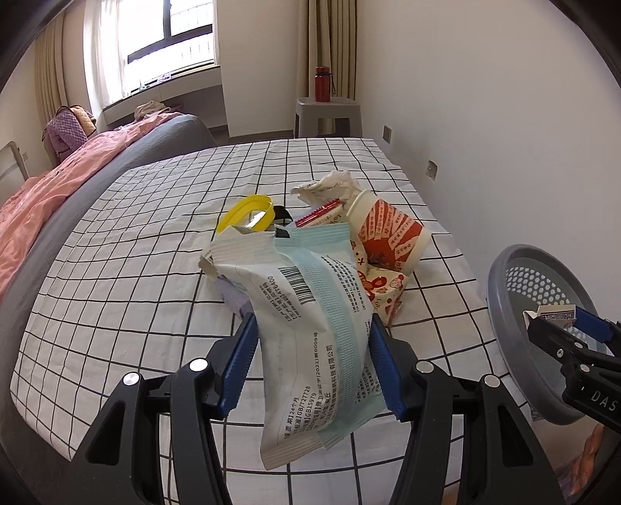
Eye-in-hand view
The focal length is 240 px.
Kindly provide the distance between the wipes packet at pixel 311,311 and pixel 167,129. Approx. 107.5 centimetres
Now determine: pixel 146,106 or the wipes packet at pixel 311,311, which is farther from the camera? Pixel 146,106
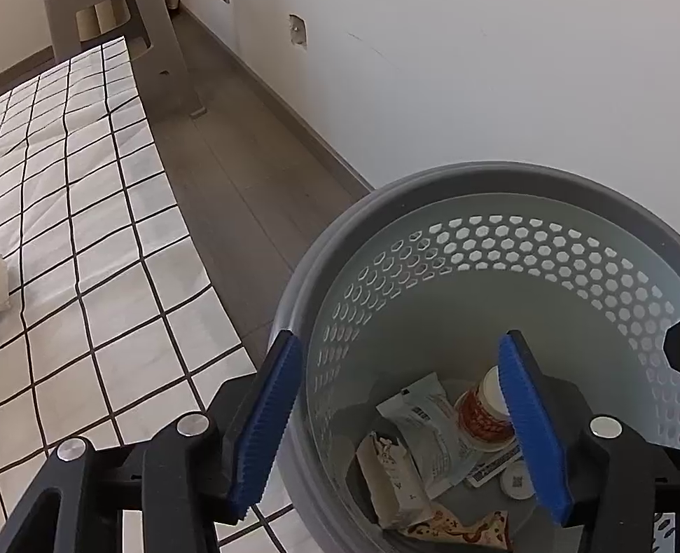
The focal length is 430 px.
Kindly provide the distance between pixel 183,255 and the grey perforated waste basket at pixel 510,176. Approx. 20.0 centimetres
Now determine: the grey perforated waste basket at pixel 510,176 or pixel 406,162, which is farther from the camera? Pixel 406,162
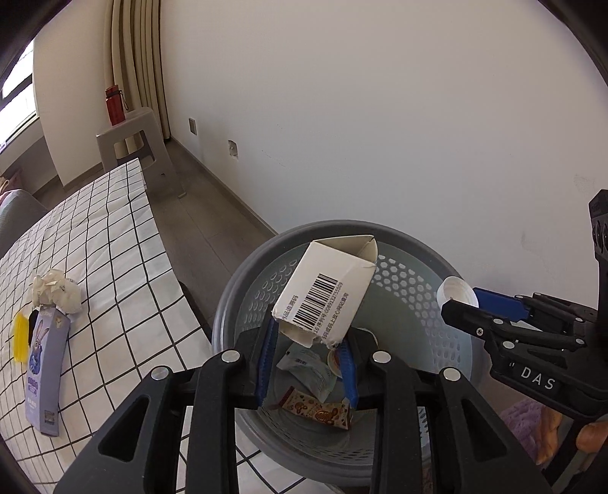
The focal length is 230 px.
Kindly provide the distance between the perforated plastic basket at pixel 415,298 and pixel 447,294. Approx. 13.2 centimetres
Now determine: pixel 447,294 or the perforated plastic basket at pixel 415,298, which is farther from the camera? The perforated plastic basket at pixel 415,298
